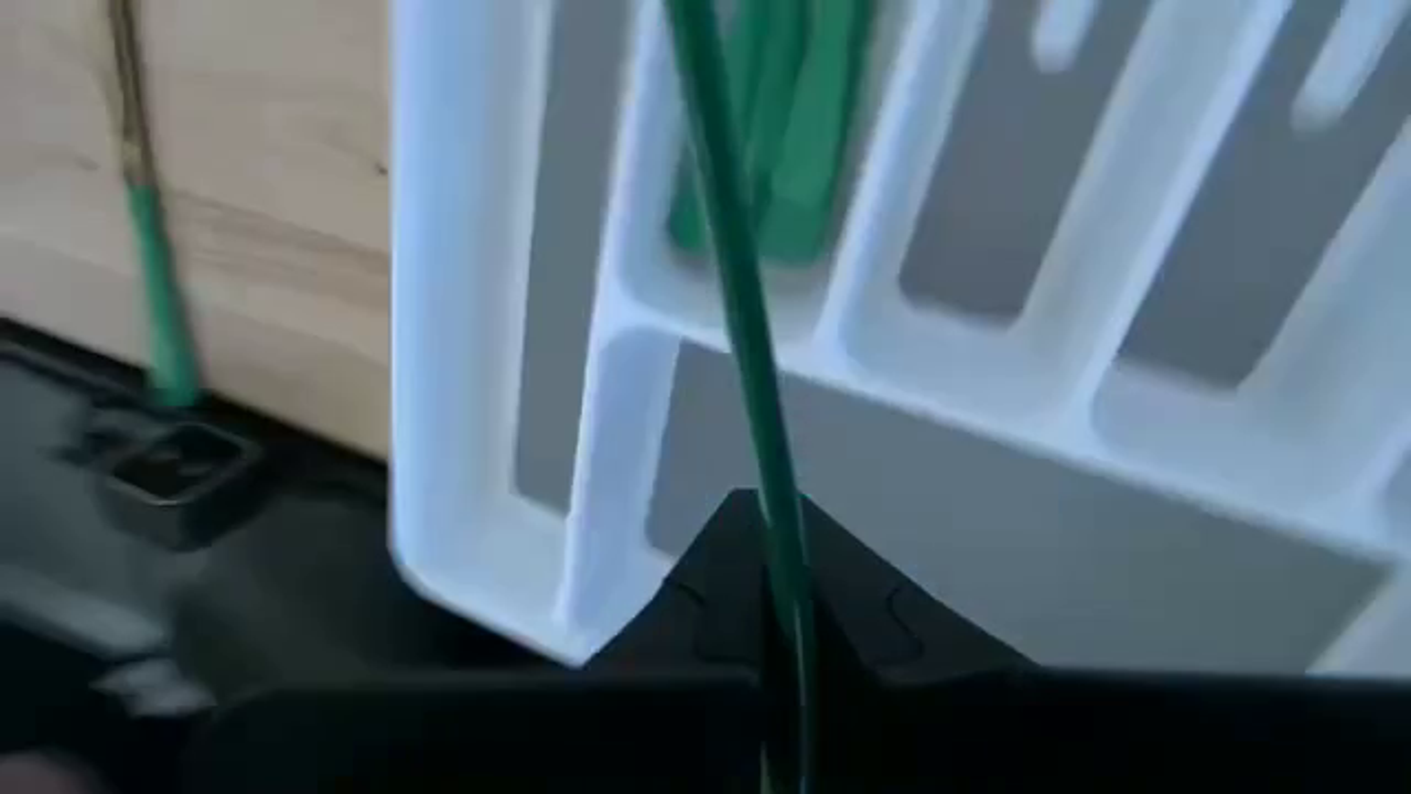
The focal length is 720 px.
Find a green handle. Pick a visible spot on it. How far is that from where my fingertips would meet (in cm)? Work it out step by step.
Where the fingertips would meet: at (775, 519), depth ≈ 10.9 cm
Green handle: at (173, 356), depth ≈ 31.3 cm
Ahead = object depth − fingertip depth = 31.3 − 10.9 = 20.4 cm
Right of the fingertips ≈ -24.5 cm
Down from the fingertips ≈ -3.7 cm
Distance = √(ahead² + right² + down²) = √(20.4² + (-24.5)² + (-3.7)²) = 32.1 cm
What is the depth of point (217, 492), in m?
0.29
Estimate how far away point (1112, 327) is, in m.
0.16
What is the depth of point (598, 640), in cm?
24.4
